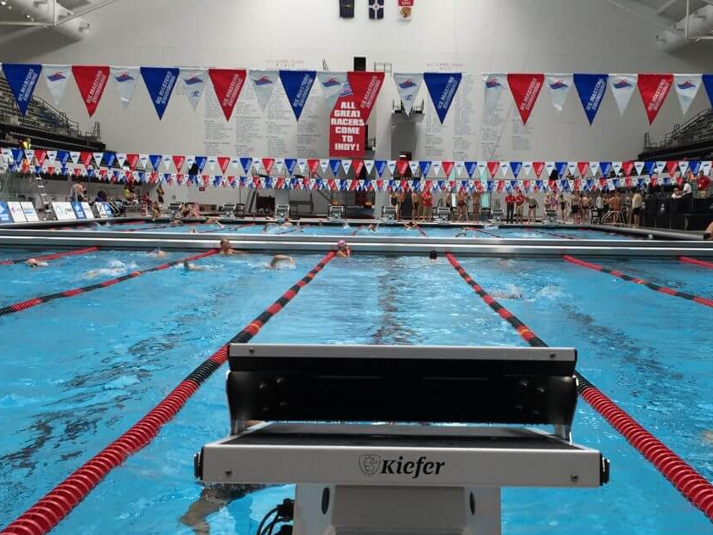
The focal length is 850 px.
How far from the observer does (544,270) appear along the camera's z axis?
11.5 m

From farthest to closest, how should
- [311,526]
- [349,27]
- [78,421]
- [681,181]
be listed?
[349,27] > [681,181] > [78,421] > [311,526]

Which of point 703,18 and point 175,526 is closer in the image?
point 175,526

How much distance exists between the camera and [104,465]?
3316 mm

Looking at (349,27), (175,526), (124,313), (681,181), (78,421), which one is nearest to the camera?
(175,526)

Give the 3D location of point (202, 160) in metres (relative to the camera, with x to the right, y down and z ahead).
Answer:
(-4.78, -3.29, 27.03)

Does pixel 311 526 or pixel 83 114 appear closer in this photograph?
pixel 311 526

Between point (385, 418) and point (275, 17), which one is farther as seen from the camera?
point (275, 17)

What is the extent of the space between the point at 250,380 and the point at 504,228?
77.4ft

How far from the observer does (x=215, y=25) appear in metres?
28.6

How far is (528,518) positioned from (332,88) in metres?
25.0

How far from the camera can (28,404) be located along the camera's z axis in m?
4.40

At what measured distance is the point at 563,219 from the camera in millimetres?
29172

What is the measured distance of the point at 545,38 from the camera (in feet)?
91.7

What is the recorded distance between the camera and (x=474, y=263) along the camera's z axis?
1230 centimetres

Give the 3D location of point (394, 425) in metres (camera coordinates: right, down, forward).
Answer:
(0.06, 0.24, 1.30)

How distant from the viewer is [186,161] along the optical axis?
91.2ft

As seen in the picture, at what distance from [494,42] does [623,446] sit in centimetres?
2586

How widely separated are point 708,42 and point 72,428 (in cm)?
2821

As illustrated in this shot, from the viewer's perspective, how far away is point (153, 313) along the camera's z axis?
24.6 feet

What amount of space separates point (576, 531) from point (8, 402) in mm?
2970

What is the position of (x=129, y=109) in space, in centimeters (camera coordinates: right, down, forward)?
(-769, -532, 2974)

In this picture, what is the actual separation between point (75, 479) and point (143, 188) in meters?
30.3
